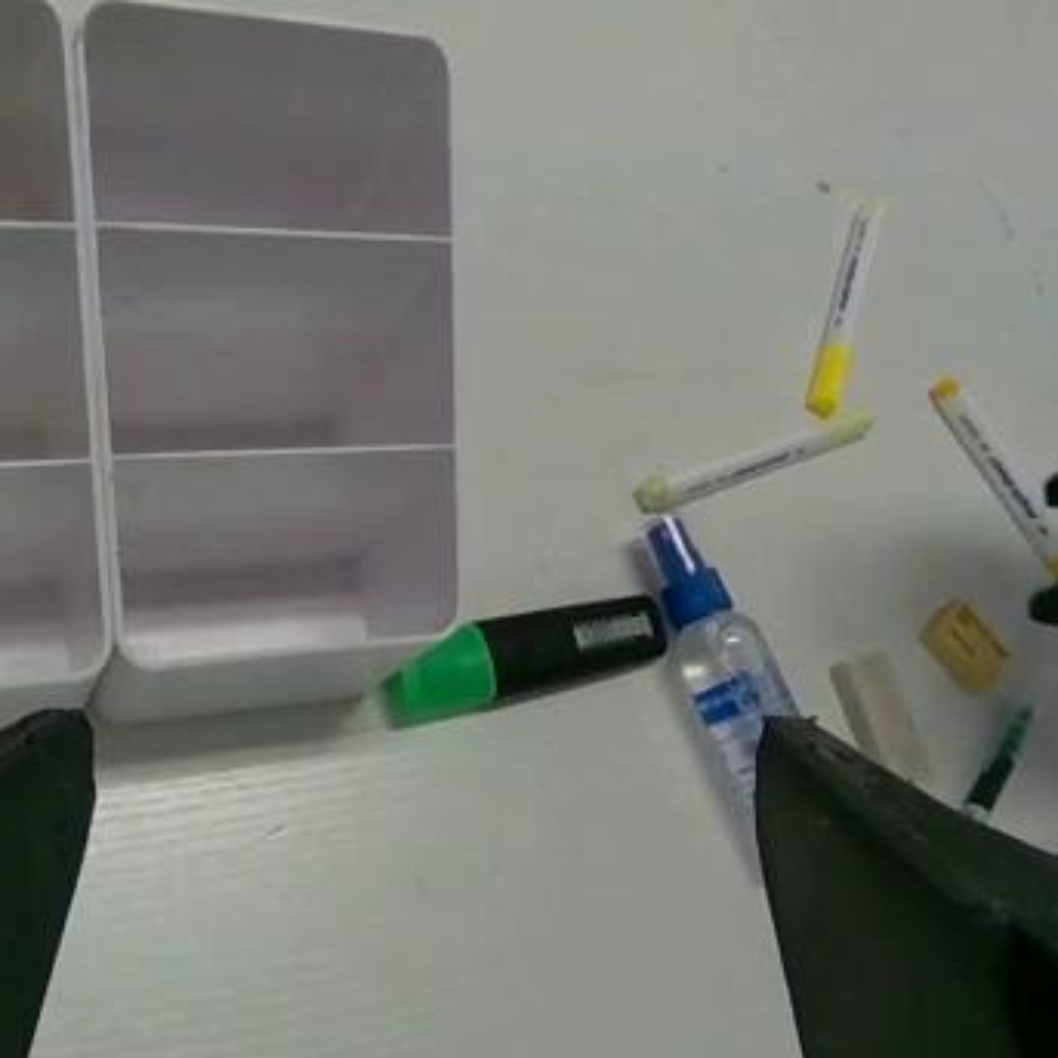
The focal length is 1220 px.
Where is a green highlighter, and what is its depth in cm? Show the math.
Location: (525, 661)
Edge pixels: (512, 616), (530, 697)
Span in pixels = √((530 - 512)² + (697 - 616)²) = 83 px
Actual span ≈ 2.8 cm
Distance = focal length × actual span / span in pixels = 1220 × 2.8 / 83 = 41.2 cm
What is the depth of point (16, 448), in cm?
37.2
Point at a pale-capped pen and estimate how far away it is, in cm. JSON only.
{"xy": [754, 464], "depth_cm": 48.3}
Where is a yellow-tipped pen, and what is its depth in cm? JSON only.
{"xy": [1004, 479], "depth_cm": 53.3}
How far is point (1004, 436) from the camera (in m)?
0.548
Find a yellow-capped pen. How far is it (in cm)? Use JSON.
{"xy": [840, 306], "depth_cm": 53.0}
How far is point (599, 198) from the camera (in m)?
0.500
